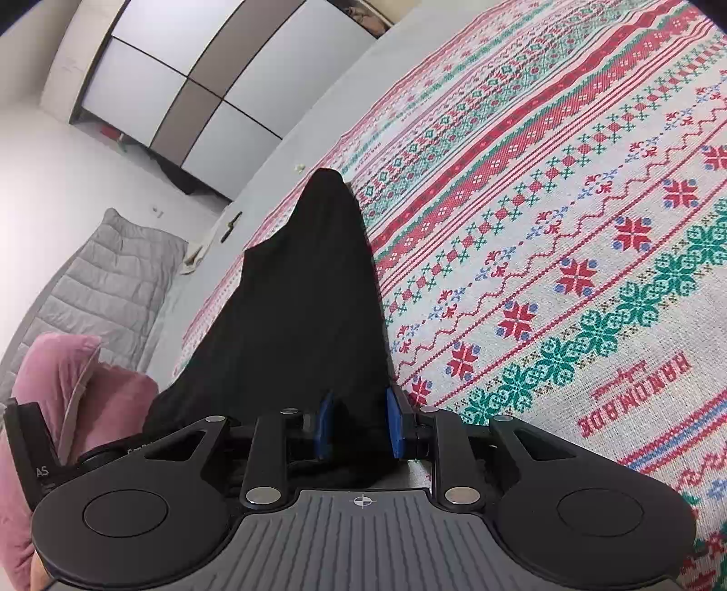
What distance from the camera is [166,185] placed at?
1899 millimetres

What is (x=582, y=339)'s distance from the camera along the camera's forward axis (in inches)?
3.65

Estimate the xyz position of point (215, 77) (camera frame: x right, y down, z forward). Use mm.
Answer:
(-900, -1397, 1472)

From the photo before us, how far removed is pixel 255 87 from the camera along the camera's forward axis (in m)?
1.55

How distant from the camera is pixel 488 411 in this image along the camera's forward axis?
4.36 inches

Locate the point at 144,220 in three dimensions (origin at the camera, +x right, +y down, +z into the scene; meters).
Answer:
(-1.331, -0.564, 1.636)

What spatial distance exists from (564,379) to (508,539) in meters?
0.07

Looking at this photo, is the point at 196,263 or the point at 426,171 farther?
the point at 196,263

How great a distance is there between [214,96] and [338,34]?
0.81 m

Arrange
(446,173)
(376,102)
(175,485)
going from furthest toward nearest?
(376,102)
(446,173)
(175,485)

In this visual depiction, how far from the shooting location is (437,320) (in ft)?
0.48

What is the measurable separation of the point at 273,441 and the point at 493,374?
0.08 m

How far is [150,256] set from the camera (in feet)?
4.62

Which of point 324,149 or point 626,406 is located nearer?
point 626,406

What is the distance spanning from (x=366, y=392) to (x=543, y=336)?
0.252 ft

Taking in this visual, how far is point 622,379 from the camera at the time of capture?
0.251ft

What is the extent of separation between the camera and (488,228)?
0.15 metres

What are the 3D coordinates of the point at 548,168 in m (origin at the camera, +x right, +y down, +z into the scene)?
(0.085, -0.069, 0.132)

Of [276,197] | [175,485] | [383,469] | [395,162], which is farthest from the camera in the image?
[276,197]

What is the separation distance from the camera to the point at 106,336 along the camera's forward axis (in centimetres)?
108.6

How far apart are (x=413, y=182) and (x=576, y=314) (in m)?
0.16

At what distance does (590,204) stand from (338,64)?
76.88 inches
